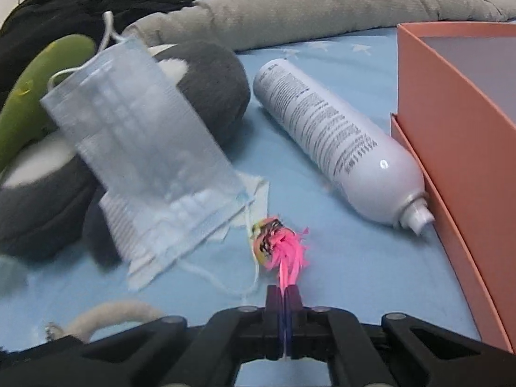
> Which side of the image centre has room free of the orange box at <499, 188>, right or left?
left
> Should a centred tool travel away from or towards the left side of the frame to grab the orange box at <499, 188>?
away from
